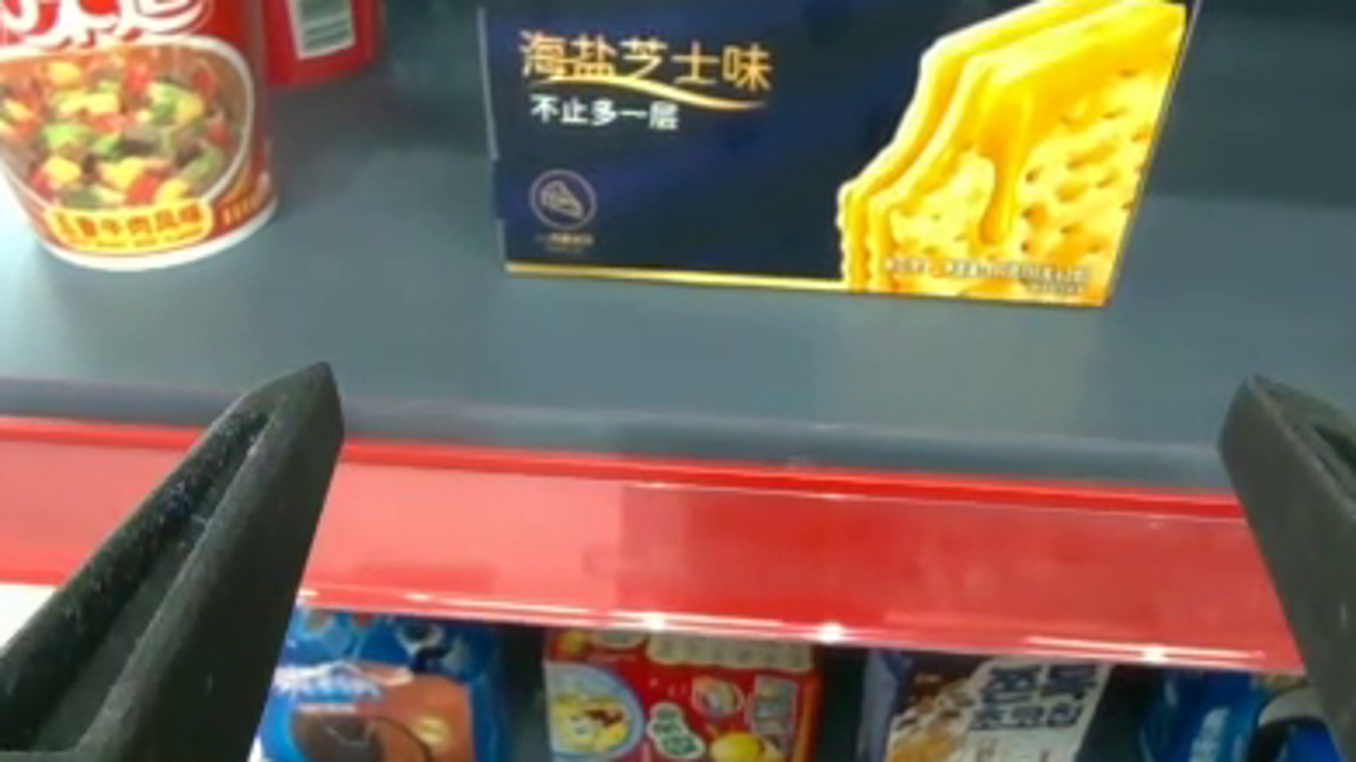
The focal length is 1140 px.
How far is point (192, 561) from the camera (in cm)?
9.5
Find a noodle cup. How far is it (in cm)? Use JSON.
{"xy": [81, 43], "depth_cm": 25.1}
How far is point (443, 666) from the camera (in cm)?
56.3
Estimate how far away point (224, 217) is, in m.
0.294
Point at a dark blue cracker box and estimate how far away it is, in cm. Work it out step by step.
Location: (843, 67)
Edge pixels: (485, 69), (1176, 69)
Size in the image = 1176 - 485 = 691 px
True size: about 15.1 cm
Depth = focal length * true size / size in the image = 1140 * 15.1 / 691 = 24.9 cm
